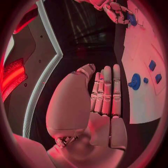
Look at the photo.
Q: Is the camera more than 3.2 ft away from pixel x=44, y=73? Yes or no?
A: Yes
